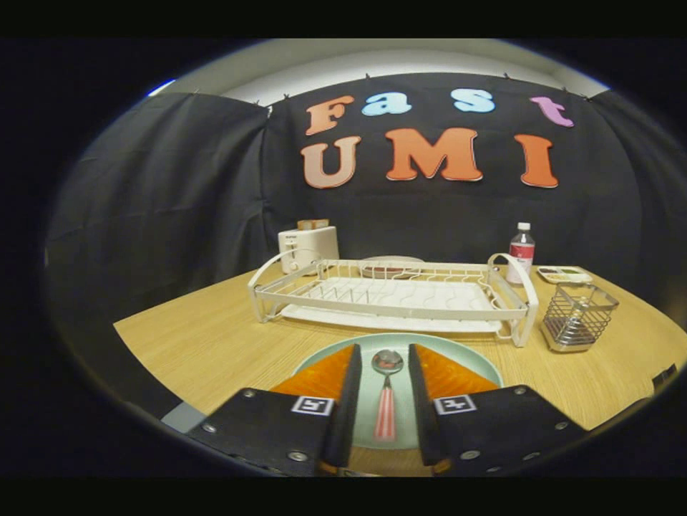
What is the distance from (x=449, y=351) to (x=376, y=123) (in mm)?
928

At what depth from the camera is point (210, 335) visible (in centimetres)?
34.0

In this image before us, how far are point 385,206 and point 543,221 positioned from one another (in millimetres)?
591

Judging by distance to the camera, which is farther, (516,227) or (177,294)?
(177,294)

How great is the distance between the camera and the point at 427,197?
0.76 metres

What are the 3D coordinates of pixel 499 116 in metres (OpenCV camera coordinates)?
(0.544, -0.624, 0.569)

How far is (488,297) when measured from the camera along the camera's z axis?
39.0 centimetres

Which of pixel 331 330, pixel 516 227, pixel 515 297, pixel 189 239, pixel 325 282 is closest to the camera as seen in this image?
pixel 515 297

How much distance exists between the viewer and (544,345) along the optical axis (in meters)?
0.20

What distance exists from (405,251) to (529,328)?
2.075ft

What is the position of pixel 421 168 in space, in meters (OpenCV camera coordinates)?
(0.265, -0.372, 0.746)

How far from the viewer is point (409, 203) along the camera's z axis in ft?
2.59

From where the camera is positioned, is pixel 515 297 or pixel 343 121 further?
pixel 343 121

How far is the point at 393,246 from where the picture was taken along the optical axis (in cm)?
84.3

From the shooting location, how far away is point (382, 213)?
0.84 m

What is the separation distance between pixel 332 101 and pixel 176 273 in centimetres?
107.3

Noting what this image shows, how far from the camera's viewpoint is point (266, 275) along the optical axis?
0.72m

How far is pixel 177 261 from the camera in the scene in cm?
77.9

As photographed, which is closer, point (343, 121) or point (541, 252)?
point (541, 252)

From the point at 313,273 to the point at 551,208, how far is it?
0.84 m

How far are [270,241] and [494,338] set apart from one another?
0.99 m

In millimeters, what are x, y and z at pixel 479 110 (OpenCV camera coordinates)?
(477, -656, 597)

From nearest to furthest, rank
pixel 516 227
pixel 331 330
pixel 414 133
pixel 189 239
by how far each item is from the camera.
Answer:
pixel 331 330
pixel 516 227
pixel 414 133
pixel 189 239
